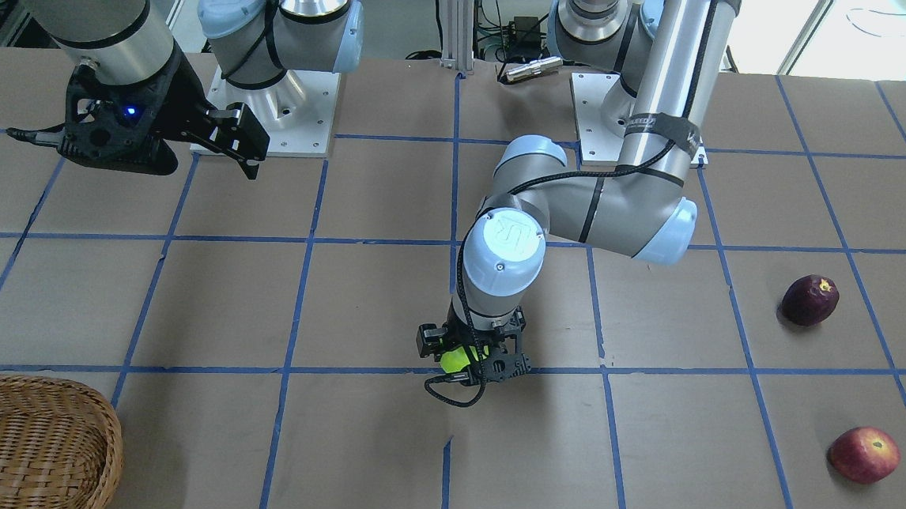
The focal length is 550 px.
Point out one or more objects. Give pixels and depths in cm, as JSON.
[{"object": "aluminium frame post", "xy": [457, 15], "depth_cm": 108.2}]
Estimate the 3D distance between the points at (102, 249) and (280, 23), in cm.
48.6
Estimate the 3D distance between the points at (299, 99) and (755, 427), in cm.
99.2
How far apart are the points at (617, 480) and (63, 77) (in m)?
1.326
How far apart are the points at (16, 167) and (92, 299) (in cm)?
34.7
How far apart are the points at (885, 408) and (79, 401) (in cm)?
117.2
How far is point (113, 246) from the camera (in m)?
0.937
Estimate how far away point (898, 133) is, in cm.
116.1
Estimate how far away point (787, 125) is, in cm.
115.5
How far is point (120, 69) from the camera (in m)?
0.421
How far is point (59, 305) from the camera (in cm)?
87.4
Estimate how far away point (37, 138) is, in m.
0.436
